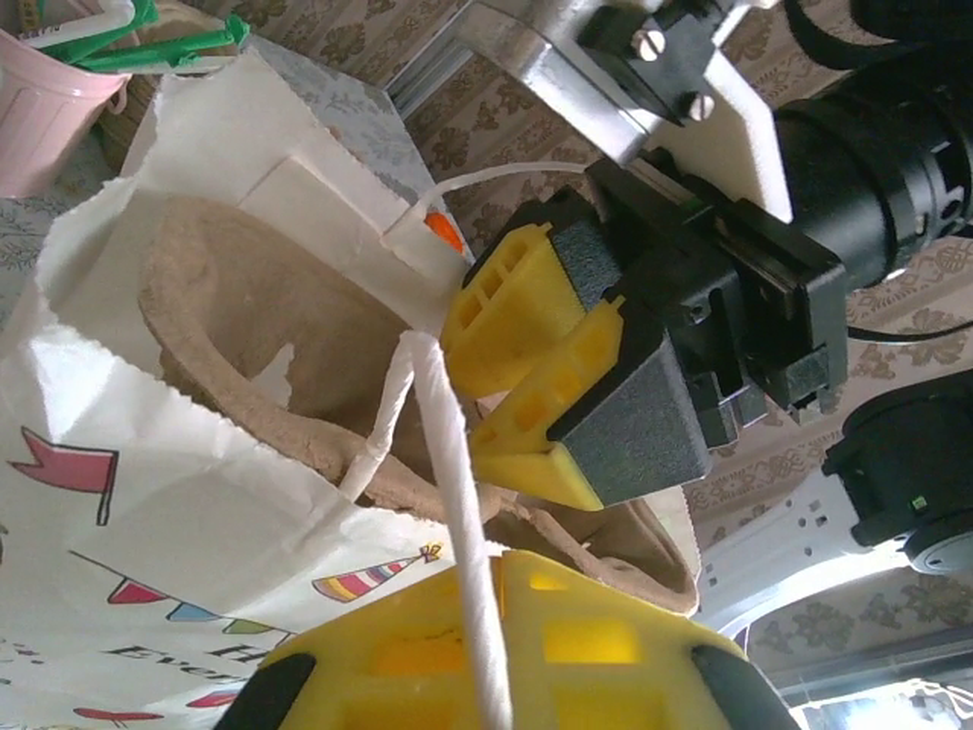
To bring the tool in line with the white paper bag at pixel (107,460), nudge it left.
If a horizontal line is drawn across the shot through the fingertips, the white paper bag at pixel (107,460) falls above it.
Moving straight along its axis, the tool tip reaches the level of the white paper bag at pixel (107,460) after 1.4 cm.
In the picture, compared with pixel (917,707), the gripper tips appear higher.
